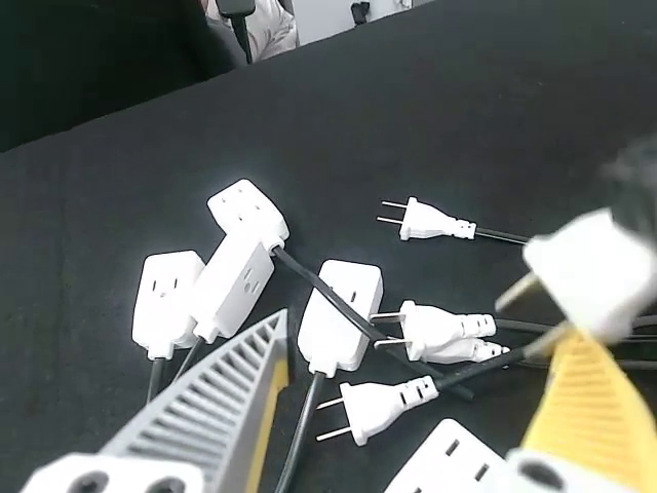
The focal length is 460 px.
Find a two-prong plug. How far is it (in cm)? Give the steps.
Pixel: (438, 336)
Edge pixels: (434, 362), (443, 310)
Apparent size = sqrt((443 - 434)^2 + (362 - 310)^2) = 53 px
True size: about 2.3 cm
Distance = focal length * true size / apparent size = 460 * 2.3 / 53 = 20.0 cm
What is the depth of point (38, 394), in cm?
24.0
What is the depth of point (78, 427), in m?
0.225
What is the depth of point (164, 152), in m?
0.358
